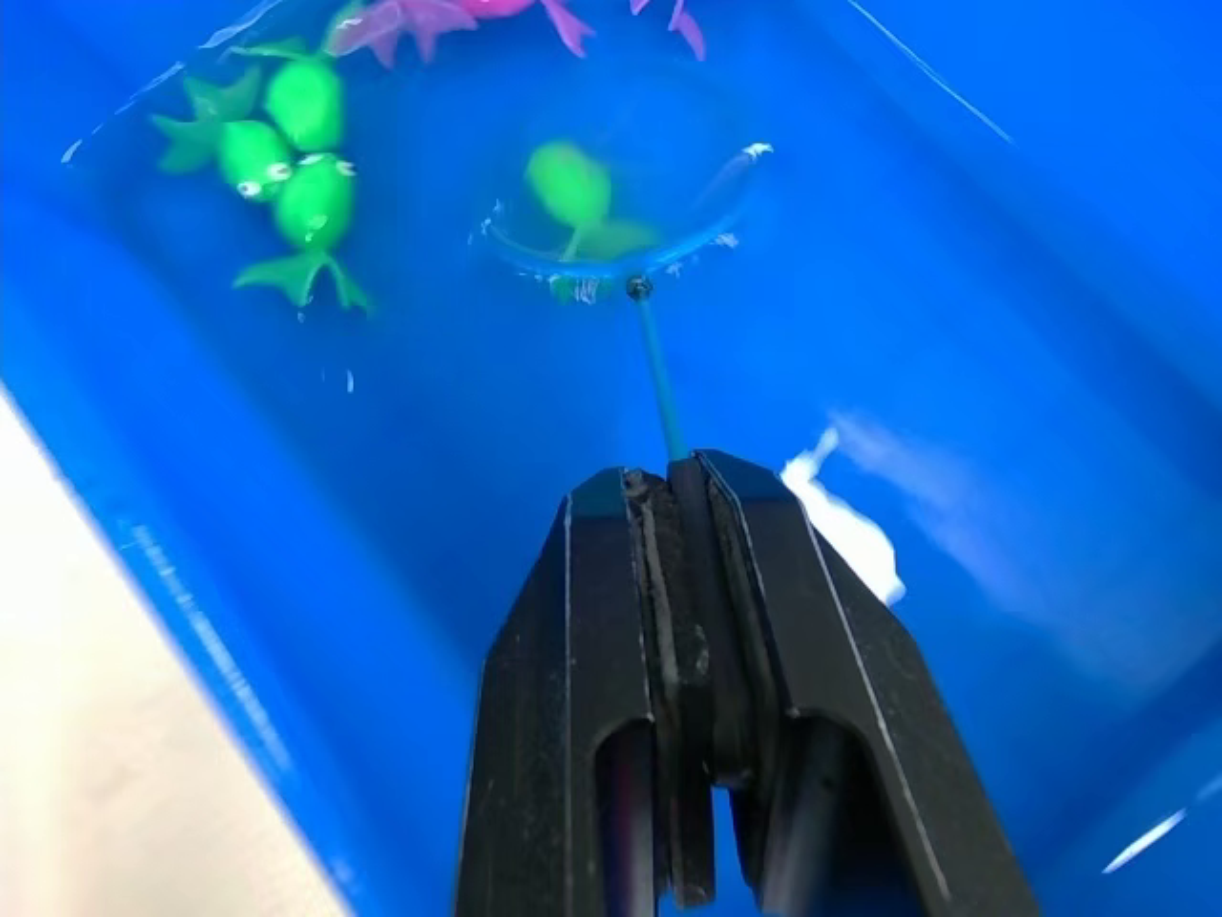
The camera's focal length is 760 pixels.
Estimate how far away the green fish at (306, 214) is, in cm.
17.7
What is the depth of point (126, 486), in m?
0.105
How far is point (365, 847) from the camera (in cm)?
9.1
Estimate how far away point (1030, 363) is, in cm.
16.7
